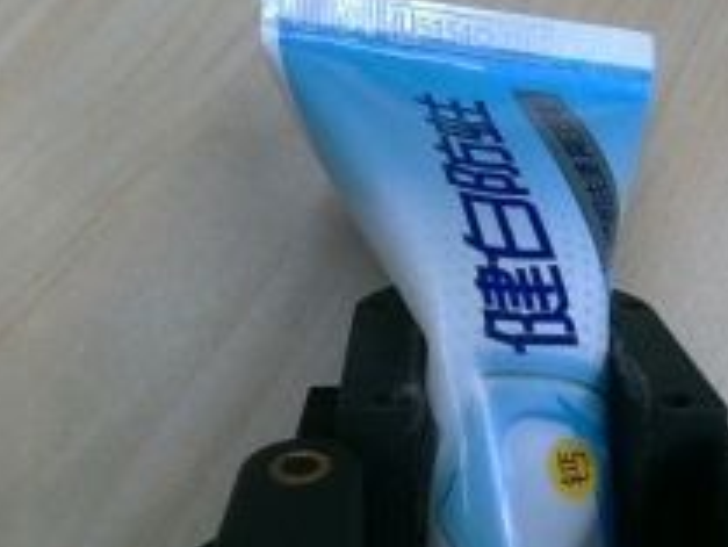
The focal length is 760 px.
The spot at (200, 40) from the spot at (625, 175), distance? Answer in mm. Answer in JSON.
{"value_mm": 81}

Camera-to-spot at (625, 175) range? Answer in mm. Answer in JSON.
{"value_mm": 89}

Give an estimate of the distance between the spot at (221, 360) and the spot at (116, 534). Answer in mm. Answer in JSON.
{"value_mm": 29}

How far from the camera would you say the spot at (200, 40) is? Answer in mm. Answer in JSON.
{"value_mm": 136}

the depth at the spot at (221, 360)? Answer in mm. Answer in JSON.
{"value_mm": 118}

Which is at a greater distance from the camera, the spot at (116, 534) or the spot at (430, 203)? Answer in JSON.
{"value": "spot at (116, 534)"}

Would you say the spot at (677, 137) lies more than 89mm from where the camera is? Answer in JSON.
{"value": true}

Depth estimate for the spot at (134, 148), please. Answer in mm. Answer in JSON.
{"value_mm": 130}

